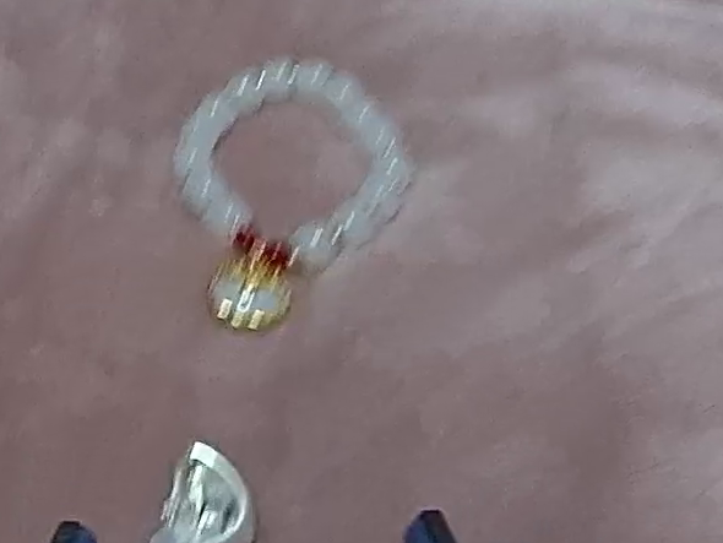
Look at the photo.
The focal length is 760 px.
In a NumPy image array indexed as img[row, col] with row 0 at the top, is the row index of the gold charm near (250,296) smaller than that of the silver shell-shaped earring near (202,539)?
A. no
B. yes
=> B
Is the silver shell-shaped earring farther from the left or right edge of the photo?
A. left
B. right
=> B
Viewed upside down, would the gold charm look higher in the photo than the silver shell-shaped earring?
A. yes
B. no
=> B
